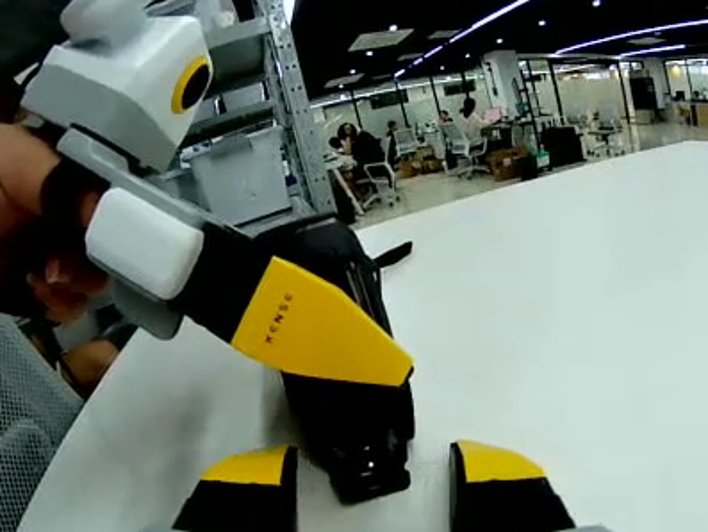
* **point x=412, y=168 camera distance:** 561.1 centimeters
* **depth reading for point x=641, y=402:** 10.6 centimeters
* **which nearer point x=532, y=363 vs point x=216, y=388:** Point x=532, y=363
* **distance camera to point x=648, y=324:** 14.5 centimeters
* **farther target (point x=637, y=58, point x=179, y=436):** Point x=637, y=58
